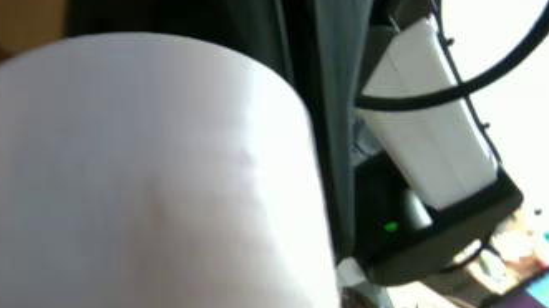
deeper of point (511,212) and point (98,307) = point (511,212)
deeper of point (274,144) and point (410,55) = point (410,55)
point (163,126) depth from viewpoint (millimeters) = 74
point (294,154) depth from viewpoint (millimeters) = 91
